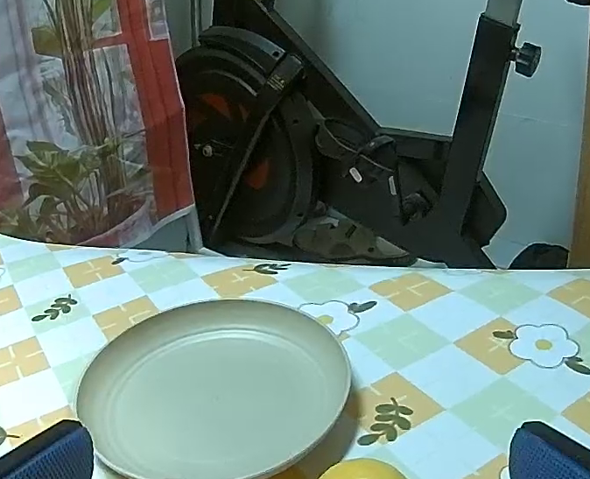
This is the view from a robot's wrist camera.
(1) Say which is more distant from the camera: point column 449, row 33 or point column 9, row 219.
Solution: Point column 449, row 33.
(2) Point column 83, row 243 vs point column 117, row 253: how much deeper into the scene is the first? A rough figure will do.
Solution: It's 21 in farther away.
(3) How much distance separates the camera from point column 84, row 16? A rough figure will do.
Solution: Depth: 43 in.
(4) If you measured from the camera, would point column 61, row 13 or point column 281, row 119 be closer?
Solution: Point column 61, row 13 is the nearer one.
